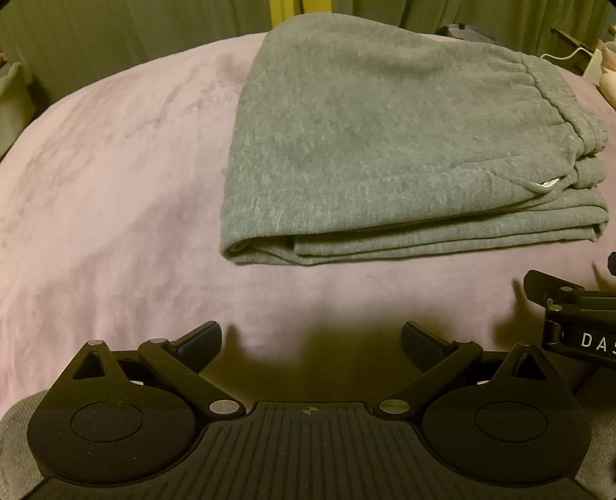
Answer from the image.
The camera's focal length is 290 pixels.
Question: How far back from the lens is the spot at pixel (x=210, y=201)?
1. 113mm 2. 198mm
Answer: 2

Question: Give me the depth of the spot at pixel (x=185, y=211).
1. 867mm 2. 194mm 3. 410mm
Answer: 2

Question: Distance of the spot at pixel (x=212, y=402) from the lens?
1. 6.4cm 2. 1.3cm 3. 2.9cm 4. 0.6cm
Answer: 1

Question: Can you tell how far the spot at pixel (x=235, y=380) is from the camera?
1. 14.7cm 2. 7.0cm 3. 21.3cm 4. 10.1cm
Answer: 1

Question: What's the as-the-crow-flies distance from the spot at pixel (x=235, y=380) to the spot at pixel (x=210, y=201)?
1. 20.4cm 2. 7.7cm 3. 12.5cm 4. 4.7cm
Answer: 3

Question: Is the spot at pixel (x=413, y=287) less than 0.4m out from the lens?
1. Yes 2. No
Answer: 1

